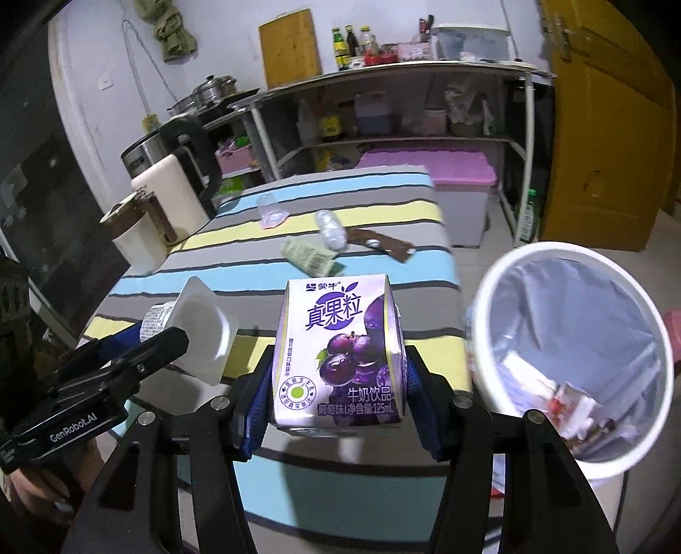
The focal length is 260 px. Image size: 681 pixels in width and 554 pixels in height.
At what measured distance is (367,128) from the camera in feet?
3.399

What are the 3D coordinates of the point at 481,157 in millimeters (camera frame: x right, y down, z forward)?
(578, -522, 851)

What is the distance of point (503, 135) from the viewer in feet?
2.753

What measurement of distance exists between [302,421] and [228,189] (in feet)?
4.454

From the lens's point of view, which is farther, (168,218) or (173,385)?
(168,218)

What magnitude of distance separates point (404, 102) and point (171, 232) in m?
1.162

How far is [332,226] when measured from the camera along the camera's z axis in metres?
0.293

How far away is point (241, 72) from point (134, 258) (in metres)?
1.354

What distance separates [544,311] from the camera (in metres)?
0.248

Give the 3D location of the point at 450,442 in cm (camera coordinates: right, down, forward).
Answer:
(3.3, 4.6, 6.1)

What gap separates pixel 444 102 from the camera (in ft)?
3.050

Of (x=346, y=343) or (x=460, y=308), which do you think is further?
(x=460, y=308)

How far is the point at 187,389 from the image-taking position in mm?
200

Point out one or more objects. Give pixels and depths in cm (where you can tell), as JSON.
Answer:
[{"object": "pink lid", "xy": [270, 211], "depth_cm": 36.5}, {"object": "purple grape milk carton", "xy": [341, 350], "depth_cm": 10.2}, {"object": "cup", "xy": [200, 328], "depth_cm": 16.6}, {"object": "brown wrapper", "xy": [383, 245], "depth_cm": 26.6}, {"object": "crumpled clear wrapper", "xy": [330, 224]}, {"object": "bin", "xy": [575, 362]}]

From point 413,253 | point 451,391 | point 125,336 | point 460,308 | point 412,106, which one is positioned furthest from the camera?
point 412,106

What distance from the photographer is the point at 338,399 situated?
0.090 m

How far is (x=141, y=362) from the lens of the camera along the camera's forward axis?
0.109m

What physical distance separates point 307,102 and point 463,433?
131.5cm
